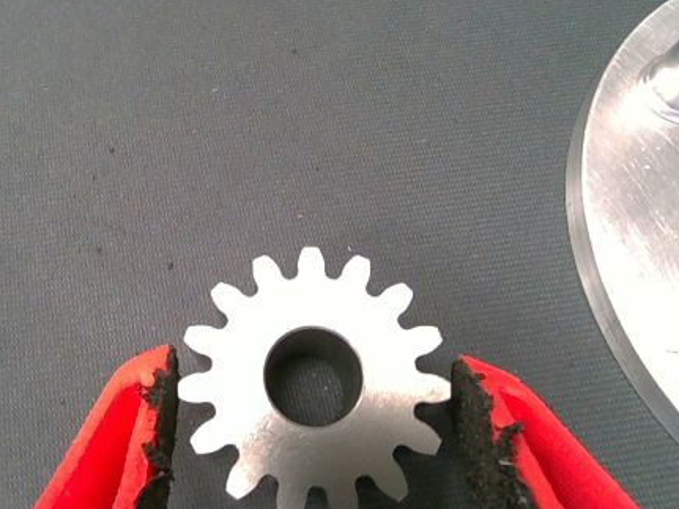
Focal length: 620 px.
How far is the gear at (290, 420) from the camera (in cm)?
9.0
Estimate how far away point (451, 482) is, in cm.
10.9
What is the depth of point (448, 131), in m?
0.134
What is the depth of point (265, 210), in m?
0.128
